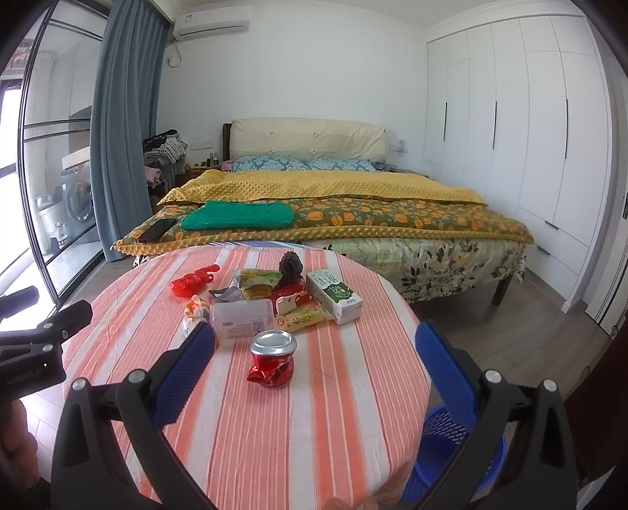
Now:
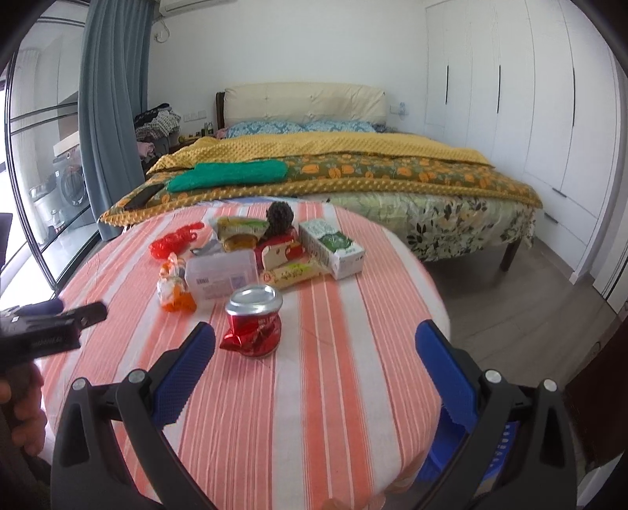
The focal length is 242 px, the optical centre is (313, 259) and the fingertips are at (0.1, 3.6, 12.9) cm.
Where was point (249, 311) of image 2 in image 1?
[270, 352]
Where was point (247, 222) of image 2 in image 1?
[264, 274]
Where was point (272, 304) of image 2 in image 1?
[289, 347]
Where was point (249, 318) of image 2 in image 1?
[271, 358]
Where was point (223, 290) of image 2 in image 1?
[244, 332]
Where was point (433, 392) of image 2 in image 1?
[417, 414]
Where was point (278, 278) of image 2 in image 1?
[290, 323]
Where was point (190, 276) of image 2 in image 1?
[216, 319]
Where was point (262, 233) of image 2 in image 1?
[276, 283]
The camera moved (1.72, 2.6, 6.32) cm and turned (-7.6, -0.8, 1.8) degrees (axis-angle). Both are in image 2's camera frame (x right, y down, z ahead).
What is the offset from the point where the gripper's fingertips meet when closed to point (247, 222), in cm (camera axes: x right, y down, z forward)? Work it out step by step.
Same point in image 1: (264, 274)
Lens distortion: too large to triangulate
Estimated depth ~ 32.0 cm
Right of the camera ~ -9.0 cm
Down from the camera ~ -5.1 cm
Offset = (right, down, depth) - fingertips = (-9.0, -5.1, 32.0) - (0.1, 3.6, 12.9) = (-9.1, -8.7, 19.1) cm
If I closed now, would that point be between the fingertips? no
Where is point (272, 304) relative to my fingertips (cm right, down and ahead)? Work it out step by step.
Same point in image 1: (289, 347)
Lens distortion: small
Corrected for the turn = (289, 347) rotated by (7.6, 0.8, -1.8) degrees = (295, 313)
Disparity in x = 295 - 272 = 23 px
Pixels from centre = 295 - 313 = -18 px
Depth = (focal length * move right - pixels from centre * move ahead) / disparity = (242 * 1.72 - (-18) * 6.32) / 23 = (416.24 - (-113.76)) / 23 = 530 / 23 = 23.0 cm
Right of the camera ~ -4.0 cm
Down from the camera ~ 4.4 cm
Offset = (right, down, depth) - fingertips = (-4.0, 4.4, 23.0) - (0.1, 3.6, 12.9) = (-4.1, 0.8, 10.1) cm
If I closed now, would that point be between the fingertips? no
